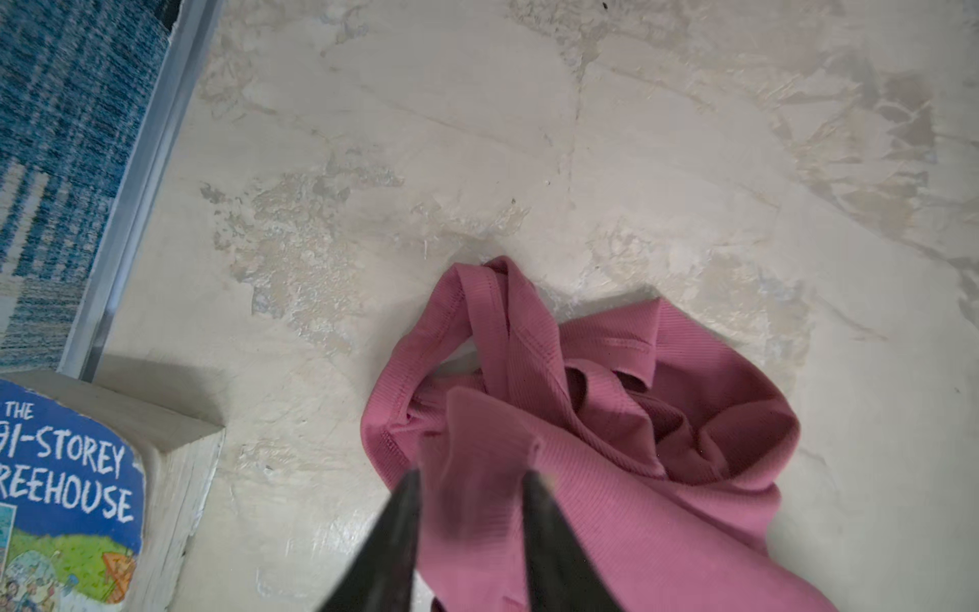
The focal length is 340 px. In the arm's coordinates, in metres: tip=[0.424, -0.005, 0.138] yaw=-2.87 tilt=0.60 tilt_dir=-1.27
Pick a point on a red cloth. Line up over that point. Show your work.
Red cloth: at (617, 400)
Spot straight below the gripper: (471, 412)
Gap right in the picture ≈ 0.069 m
Gap up in the picture ≈ 0.014 m
Picture right, in the arm's axes = (cos(yaw), sin(yaw)) = (cos(-2.87), sin(-2.87)) = (-0.963, -0.268)
Picture up, in the arm's axes = (-sin(yaw), cos(yaw)) = (0.268, -0.963)
Move = gap right · picture right + gap up · picture up = 0.069 · (-0.963, -0.268) + 0.014 · (0.268, -0.963) = (-0.063, -0.032) m
Goal = tip + move = (0.424, -0.005) + (-0.063, -0.032) = (0.361, -0.037) m
Distance to move = √((-0.063)² + (-0.032)²) = 0.071 m
Already lined up (within 0.02 m)? 0.071 ≥ 0.02, so no
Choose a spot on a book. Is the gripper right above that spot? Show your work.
Book: at (107, 462)
Spot straight below the gripper: (471, 412)
Gap right in the picture ≈ -0.192 m
Gap up in the picture ≈ -0.018 m
Picture right, in the arm's axes = (cos(yaw), sin(yaw)) = (cos(-2.87), sin(-2.87)) = (-0.963, -0.268)
Picture up, in the arm's axes = (-sin(yaw), cos(yaw)) = (0.268, -0.963)
Move = gap right · picture right + gap up · picture up = -0.192 · (-0.963, -0.268) + (-0.018) · (0.268, -0.963) = (0.180, 0.069) m
Goal = tip + move = (0.424, -0.005) + (0.180, 0.069) = (0.604, 0.064) m
Distance to move = √(0.180² + 0.069²) = 0.193 m
Lined up (within 0.02 m)? 0.193 ≥ 0.02, so no
